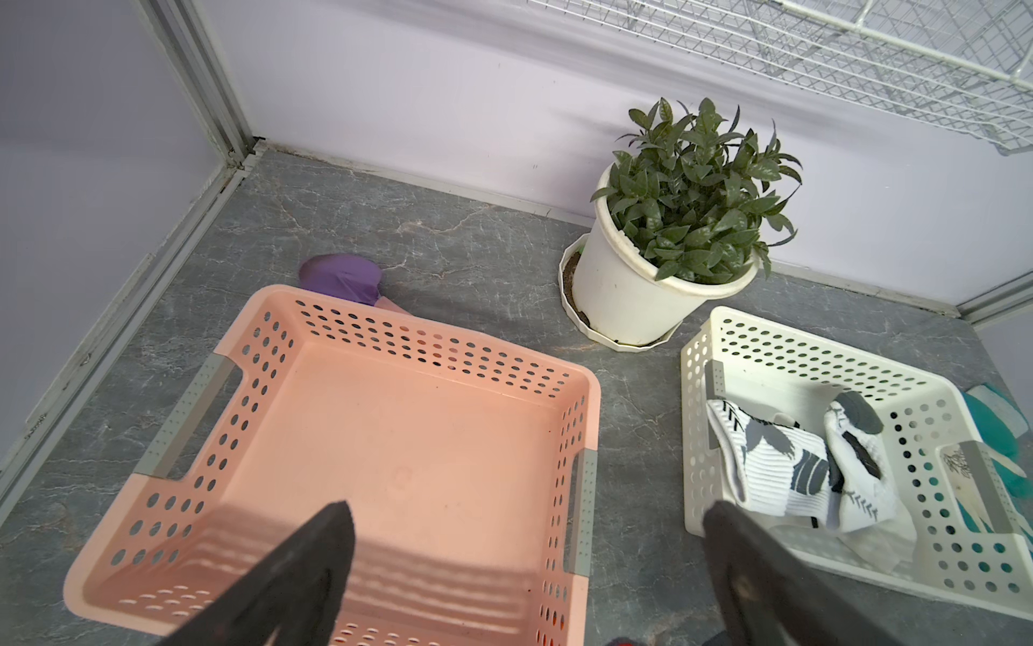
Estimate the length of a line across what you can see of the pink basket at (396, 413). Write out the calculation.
True span ≈ 30.3 cm
Edges: (144, 455), (594, 482)
Span in the image = √((594 - 144)² + (482 - 455)²) = 451 px
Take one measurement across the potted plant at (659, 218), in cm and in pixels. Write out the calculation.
True span ≈ 16.8 cm
Edges: (597, 190), (770, 267)
Span in the image = √((770 - 597)² + (267 - 190)²) = 189 px
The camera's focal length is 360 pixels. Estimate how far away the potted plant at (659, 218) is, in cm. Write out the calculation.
Depth = focal length × true span / span in the image = 360 × 16.8 / 189 = 32.0 cm
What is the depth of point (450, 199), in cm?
49.7
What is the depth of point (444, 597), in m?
0.29
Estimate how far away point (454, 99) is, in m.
0.44
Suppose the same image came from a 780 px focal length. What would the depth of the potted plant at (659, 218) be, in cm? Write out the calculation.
Depth = focal length × true span / span in the image = 780 × 16.8 / 189 = 69.3 cm
